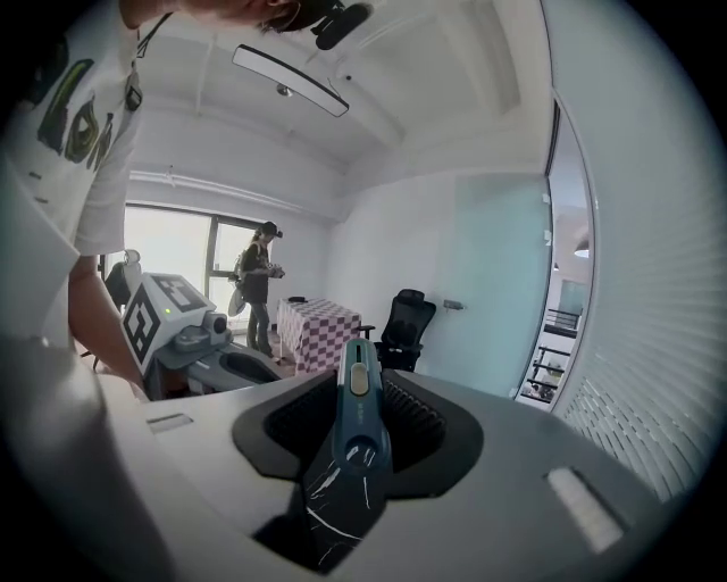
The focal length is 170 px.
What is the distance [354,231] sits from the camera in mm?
2670

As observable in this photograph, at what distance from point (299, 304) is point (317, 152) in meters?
2.633

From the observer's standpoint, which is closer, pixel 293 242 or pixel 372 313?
pixel 372 313

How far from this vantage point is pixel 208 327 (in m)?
0.143

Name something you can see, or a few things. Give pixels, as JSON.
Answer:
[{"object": "person", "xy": [260, 284]}, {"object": "knife", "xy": [354, 423]}]

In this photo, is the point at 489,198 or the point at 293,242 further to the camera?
the point at 293,242

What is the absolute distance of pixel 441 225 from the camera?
174.1 cm

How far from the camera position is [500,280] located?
4.419 feet

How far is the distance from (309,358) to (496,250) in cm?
199.8

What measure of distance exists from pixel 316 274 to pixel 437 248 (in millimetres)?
2225

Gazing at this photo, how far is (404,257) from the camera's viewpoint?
2.047m

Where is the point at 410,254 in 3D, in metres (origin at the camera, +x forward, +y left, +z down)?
(1.997, -0.542, -0.403)

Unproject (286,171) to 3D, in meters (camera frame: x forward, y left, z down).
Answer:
(2.230, 1.214, -1.808)

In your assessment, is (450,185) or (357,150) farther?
(357,150)

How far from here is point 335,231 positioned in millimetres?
2996

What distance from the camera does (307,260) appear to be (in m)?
3.012

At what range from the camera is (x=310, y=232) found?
116.62 inches

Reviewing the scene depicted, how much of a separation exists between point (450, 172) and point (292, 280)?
2.856m
